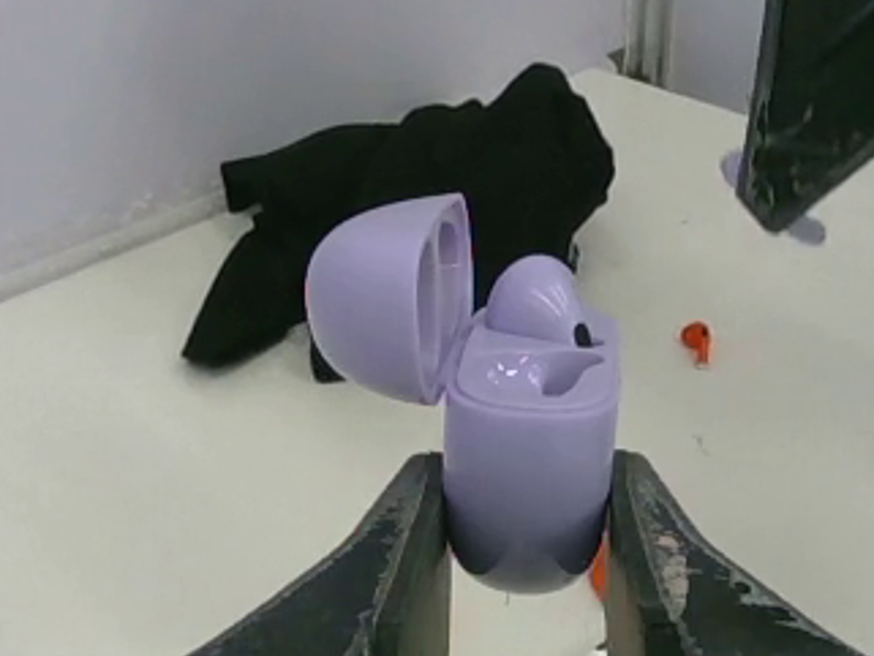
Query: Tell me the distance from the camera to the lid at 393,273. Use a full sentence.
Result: The range from the camera to the lid at 393,273 is 121 millimeters.
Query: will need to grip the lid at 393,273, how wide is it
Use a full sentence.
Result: A grasp on the lid at 393,273 requires a jaw opening of about 21 millimeters.
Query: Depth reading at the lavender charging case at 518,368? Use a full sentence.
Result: The range from the camera to the lavender charging case at 518,368 is 121 millimeters.
